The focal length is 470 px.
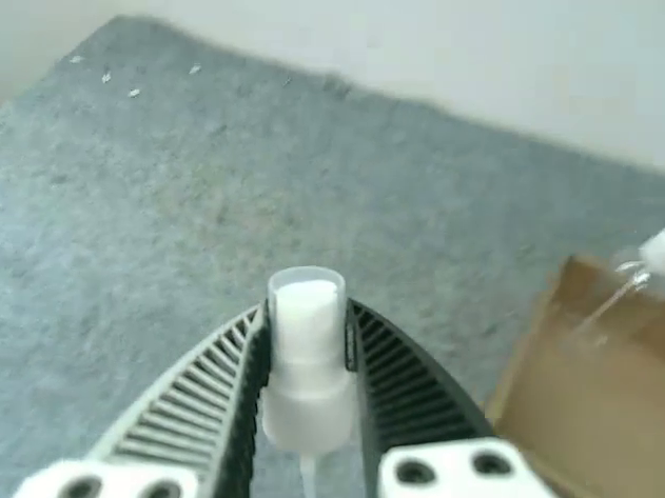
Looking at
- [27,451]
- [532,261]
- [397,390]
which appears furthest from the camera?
[532,261]

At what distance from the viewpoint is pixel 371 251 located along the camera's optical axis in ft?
1.246

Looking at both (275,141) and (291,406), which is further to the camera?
(275,141)

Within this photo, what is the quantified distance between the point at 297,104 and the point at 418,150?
0.132m

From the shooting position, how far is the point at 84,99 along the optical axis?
463mm

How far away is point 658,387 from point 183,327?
330 millimetres

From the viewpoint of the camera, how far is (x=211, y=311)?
337mm

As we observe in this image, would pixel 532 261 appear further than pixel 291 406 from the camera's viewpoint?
Yes

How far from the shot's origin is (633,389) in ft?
1.068

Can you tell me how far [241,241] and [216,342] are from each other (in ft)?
0.876

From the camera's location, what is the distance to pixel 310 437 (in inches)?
5.26

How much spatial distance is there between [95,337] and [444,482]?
1.011 ft

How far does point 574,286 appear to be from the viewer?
0.351 meters

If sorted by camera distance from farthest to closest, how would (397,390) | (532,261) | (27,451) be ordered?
(532,261) > (27,451) > (397,390)

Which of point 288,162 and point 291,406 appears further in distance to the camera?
point 288,162

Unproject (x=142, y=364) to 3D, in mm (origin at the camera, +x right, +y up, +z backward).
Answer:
(-125, -76, -312)

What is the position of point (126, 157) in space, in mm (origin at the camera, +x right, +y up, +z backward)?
(-182, 81, -423)

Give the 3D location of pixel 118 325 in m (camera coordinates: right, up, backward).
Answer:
(-0.148, -0.053, -0.328)

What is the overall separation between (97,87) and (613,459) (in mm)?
534

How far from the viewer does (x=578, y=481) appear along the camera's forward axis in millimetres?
287

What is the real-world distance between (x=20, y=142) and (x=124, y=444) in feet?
1.451

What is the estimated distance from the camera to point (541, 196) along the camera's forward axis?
1.402 ft

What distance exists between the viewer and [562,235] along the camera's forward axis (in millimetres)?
401
